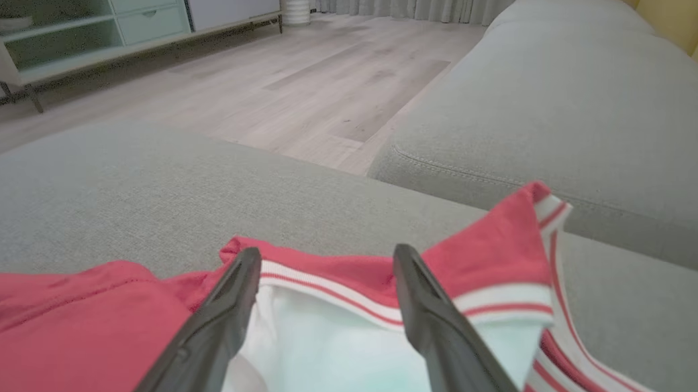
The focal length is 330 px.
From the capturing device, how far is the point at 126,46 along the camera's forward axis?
1761mm

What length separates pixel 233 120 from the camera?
1.386 metres

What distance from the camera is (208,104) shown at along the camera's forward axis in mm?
1530

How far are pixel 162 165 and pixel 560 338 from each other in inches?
14.56

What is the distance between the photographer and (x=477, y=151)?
44.3 cm

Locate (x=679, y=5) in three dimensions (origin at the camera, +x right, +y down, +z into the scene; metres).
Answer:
(1.183, -0.685, 1.264)

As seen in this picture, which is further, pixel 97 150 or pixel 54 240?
pixel 97 150

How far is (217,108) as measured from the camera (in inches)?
58.56

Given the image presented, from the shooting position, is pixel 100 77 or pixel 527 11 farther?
pixel 100 77

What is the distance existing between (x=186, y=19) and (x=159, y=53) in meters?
0.487

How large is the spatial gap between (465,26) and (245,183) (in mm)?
3271

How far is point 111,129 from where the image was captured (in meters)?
0.446

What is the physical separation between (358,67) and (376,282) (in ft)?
6.528

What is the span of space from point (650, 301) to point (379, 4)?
3758 millimetres

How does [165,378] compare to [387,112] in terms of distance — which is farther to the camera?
[387,112]

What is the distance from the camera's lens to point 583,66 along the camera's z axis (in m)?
0.664

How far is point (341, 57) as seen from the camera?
7.205ft

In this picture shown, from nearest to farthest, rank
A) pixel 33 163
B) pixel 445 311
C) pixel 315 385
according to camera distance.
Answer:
1. pixel 445 311
2. pixel 315 385
3. pixel 33 163

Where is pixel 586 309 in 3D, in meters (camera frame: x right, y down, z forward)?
(0.145, 0.069, 0.204)

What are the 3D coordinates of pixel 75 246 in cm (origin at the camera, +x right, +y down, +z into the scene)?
(-20.9, 3.7, 23.1)

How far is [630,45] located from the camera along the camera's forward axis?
0.840m

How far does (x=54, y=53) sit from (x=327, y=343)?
2.160 meters

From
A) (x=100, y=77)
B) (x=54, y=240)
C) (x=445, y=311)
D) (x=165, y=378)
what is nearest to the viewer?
(x=165, y=378)
